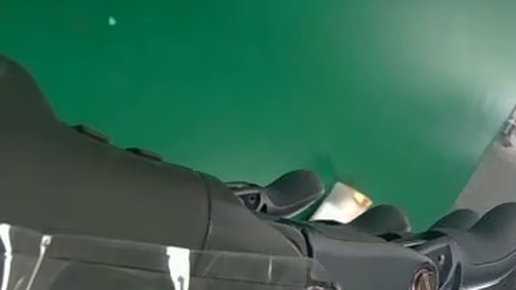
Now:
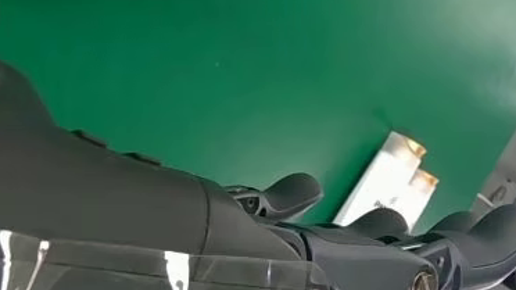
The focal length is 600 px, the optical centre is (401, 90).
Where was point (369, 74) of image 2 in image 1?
[315, 124]
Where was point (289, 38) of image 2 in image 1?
[229, 87]
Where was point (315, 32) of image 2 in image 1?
[258, 82]
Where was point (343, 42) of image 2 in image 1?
[288, 92]
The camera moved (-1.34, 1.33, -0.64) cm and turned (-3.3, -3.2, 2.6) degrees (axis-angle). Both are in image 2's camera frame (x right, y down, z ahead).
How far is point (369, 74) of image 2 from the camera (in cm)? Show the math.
Match in image 1: (315, 124)
Lens distortion: small
With the camera's turn undone = (315, 124) rotated by (3.3, 3.2, -2.6) degrees = (350, 92)
Parallax in x = 350 - 369 = -19 px
Pixels from centre = 350 - 401 = -51 px
Depth = (focal length · move right - pixels from centre · move ahead) / parallax = (600 · (-1.34) - (-51) · (-0.64)) / (-19) = (-804 - 32.64) / (-19) = -836.64 / (-19) = 44.0 cm
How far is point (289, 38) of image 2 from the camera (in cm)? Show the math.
Match in image 1: (229, 87)
Lens distortion: small
With the camera's turn undone = (229, 87) rotated by (3.3, 3.2, -2.6) degrees = (264, 60)
Parallax in x = 264 - 289 = -25 px
Pixels from centre = 264 - 401 = -137 px
Depth = (focal length · move right - pixels from centre · move ahead) / parallax = (600 · (-1.34) - (-137) · (-0.64)) / (-25) = (-804 - 87.68) / (-25) = -891.68 / (-25) = 35.7 cm
